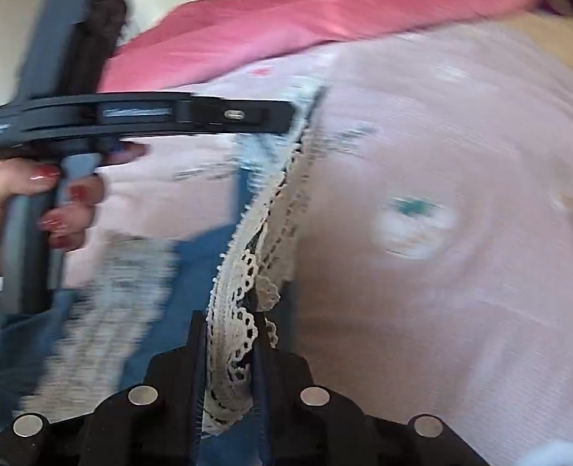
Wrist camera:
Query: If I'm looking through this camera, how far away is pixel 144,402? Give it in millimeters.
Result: I'd estimate 69 mm.
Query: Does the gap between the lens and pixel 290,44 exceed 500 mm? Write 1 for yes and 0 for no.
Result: 1
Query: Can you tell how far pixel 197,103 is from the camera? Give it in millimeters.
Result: Approximately 161 mm.
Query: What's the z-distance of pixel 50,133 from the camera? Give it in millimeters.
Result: Pixel 50,133 sits about 145 mm away.
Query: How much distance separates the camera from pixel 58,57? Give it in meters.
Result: That's 0.147 m.
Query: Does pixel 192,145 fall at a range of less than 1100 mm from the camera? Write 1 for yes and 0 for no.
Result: 1
